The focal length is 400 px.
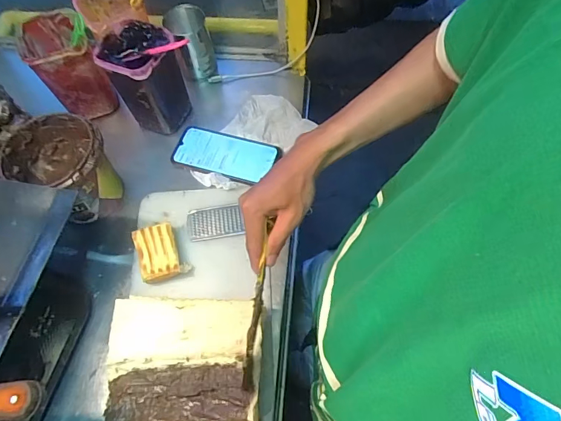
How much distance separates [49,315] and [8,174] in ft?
0.67

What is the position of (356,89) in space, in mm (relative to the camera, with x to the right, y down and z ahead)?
(329, -519, 1712)

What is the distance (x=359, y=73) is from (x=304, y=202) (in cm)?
136.9

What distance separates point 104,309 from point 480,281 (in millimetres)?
503

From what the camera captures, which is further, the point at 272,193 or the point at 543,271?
the point at 272,193

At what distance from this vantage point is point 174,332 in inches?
18.88

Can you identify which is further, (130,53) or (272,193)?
(130,53)

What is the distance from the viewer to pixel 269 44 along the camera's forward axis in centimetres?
76.5

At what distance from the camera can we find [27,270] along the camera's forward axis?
1.424ft

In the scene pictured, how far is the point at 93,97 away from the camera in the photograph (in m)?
0.67

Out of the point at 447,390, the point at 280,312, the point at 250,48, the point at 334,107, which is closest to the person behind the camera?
the point at 447,390

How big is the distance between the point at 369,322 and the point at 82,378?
0.40 metres

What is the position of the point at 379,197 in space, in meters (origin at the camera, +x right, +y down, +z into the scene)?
(0.128, -0.017, 0.512)

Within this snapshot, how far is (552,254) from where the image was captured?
0.543 feet

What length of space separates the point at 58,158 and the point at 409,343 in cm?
56.5

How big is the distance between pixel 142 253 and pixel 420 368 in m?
0.41

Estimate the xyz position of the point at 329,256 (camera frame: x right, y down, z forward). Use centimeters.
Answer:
(8.8, 8.2, 71.7)

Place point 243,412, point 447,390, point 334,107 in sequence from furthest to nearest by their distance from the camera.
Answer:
1. point 334,107
2. point 243,412
3. point 447,390

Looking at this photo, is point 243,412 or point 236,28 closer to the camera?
point 243,412

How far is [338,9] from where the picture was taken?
65.7 centimetres

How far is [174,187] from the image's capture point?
0.64 m

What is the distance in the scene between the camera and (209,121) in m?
0.69

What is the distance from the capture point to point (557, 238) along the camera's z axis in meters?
0.17
